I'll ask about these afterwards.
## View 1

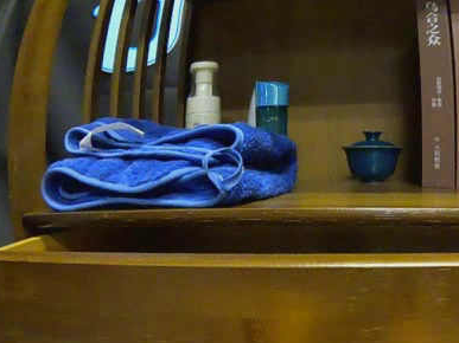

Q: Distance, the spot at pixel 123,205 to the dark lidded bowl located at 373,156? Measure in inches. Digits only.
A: 11.2
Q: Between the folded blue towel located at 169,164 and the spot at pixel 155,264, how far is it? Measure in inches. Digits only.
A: 5.5
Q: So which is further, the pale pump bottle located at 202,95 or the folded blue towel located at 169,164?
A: pale pump bottle
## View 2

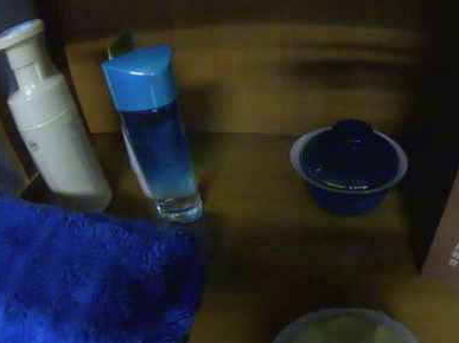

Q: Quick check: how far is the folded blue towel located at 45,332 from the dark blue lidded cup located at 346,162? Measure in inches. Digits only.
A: 7.7
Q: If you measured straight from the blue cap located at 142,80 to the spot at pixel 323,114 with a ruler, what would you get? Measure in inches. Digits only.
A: 6.8
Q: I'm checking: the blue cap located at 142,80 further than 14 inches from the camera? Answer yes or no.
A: No
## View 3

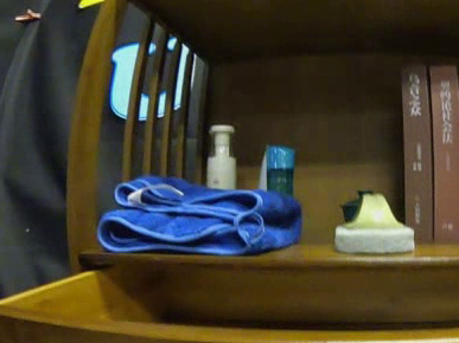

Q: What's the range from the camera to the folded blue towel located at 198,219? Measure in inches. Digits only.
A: 13.6
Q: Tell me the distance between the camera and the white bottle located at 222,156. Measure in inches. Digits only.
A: 22.4
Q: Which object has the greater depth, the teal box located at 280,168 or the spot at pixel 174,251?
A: teal box located at 280,168
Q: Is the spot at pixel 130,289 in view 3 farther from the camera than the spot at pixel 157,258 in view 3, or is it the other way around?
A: spot at pixel 130,289 in view 3
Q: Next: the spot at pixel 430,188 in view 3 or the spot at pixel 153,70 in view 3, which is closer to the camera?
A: spot at pixel 430,188 in view 3
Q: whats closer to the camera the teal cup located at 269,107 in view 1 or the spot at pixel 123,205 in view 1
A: spot at pixel 123,205 in view 1
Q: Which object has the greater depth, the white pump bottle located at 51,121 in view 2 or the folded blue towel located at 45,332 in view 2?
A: white pump bottle
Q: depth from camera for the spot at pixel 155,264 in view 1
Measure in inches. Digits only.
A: 5.2
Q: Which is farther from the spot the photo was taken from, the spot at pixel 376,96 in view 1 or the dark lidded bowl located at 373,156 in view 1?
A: spot at pixel 376,96 in view 1
